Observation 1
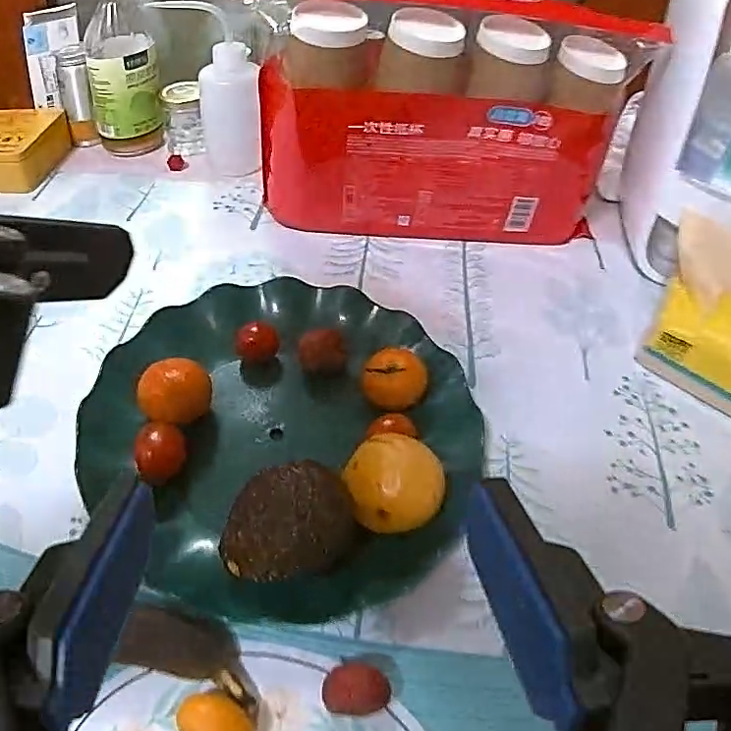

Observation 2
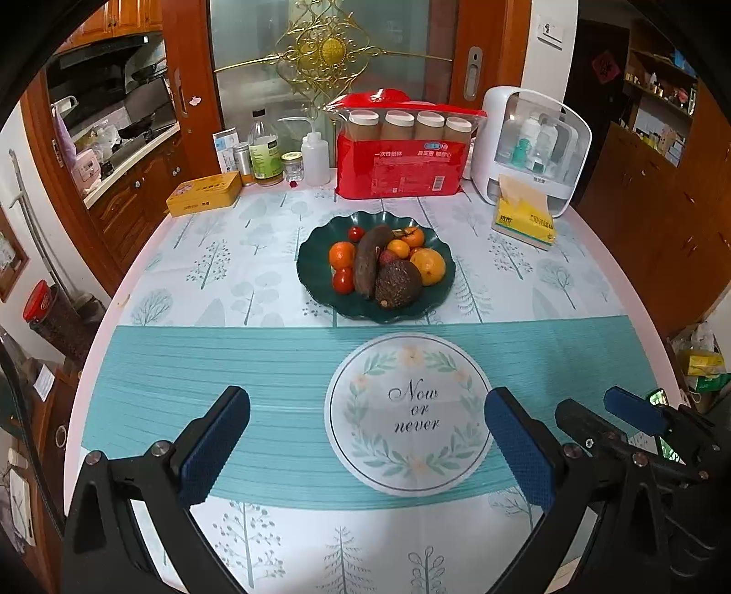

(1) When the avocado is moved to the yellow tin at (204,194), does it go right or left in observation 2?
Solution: left
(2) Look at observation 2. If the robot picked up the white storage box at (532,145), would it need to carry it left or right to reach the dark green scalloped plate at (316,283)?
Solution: left
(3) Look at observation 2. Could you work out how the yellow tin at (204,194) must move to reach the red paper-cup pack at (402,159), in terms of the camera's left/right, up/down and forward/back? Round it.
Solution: right 45 centimetres / up 3 centimetres / back 4 centimetres
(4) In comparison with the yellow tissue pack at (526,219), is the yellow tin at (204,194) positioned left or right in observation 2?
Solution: left
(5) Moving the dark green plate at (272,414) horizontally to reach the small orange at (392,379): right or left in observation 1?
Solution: right
